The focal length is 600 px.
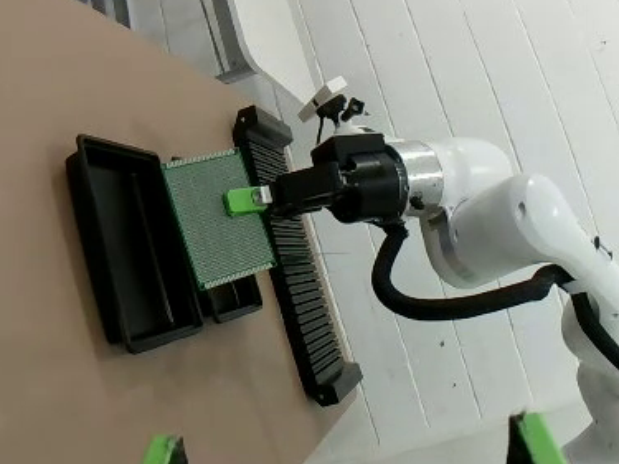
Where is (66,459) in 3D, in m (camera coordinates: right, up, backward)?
(-0.178, -0.162, -0.387)

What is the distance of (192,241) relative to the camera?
516 millimetres

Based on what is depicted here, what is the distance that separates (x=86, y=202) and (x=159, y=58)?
1.071 feet

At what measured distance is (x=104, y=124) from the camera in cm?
57.8

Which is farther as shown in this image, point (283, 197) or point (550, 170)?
point (550, 170)

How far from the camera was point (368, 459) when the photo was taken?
2.035 meters

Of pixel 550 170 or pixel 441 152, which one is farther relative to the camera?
pixel 550 170

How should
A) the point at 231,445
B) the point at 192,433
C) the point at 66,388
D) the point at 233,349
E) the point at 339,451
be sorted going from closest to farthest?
the point at 66,388 < the point at 192,433 < the point at 231,445 < the point at 233,349 < the point at 339,451

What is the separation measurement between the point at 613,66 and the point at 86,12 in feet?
6.160

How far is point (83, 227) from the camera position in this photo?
49.4 cm

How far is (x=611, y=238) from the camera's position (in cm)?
187.4

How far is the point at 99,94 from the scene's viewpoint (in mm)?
586

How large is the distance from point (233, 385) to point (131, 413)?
20.6 cm

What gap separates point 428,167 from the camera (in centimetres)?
62.4

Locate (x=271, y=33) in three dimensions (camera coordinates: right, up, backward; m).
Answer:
(-0.101, 0.494, -1.438)

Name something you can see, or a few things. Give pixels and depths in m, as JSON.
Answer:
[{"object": "trays", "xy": [106, 261], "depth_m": 0.484}, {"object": "held BCB", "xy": [212, 218], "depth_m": 0.531}]

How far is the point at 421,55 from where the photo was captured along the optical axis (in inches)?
83.64

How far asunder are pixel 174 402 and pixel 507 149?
173.8 centimetres
